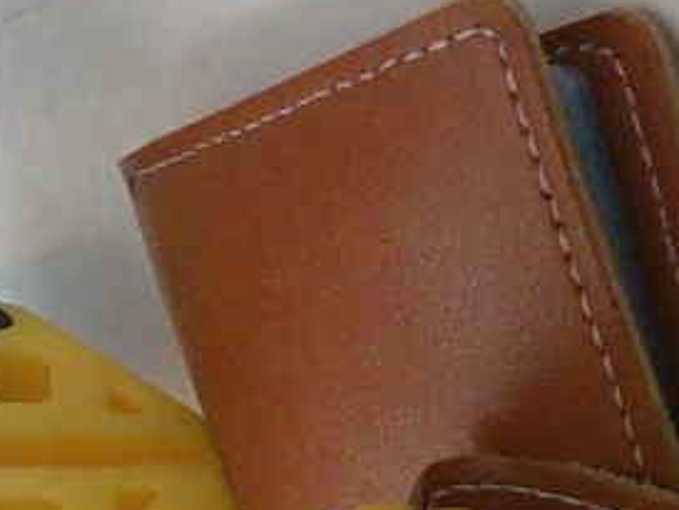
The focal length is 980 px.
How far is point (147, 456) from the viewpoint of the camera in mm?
136

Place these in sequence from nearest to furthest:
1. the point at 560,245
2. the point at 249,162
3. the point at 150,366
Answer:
the point at 560,245
the point at 249,162
the point at 150,366

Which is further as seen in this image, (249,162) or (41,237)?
(41,237)

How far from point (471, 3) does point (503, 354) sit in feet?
0.105

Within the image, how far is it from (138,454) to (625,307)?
0.253 feet

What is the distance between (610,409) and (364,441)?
0.105 feet

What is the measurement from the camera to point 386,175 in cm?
9.4

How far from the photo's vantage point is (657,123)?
85 millimetres

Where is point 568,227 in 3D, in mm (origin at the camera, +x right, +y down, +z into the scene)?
(20, -2, 83)

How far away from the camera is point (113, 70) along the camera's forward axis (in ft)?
0.511

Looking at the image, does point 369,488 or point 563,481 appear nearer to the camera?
point 563,481

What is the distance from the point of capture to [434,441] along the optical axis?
0.329ft

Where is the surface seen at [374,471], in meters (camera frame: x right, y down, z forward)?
(0.004, 0.024, 0.108)

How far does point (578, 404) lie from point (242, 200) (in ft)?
0.144

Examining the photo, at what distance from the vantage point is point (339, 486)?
0.113 m

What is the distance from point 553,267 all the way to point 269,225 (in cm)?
3.5

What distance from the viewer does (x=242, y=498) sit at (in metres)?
0.125

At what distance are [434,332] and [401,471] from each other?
0.72 inches

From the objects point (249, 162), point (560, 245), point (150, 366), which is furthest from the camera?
point (150, 366)

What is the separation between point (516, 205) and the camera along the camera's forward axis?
8.5cm

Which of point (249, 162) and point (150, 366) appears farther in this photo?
point (150, 366)

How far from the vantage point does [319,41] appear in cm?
12.0

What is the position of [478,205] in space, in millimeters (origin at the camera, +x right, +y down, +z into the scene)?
(13, -5, 88)
